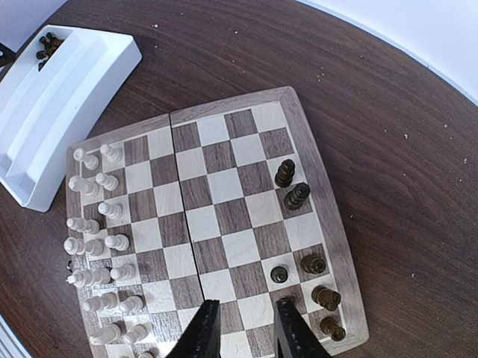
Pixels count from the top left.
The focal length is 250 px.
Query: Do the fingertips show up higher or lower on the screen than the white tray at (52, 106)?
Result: Lower
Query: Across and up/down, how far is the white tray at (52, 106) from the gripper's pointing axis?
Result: 281 mm to the left, 66 mm up
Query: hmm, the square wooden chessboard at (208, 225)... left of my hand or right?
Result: Left
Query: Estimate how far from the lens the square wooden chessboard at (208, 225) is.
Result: About 232 mm
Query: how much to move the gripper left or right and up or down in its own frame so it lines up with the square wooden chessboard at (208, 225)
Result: 34 mm to the left, 47 mm down
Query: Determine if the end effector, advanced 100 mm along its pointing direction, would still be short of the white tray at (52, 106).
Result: Yes
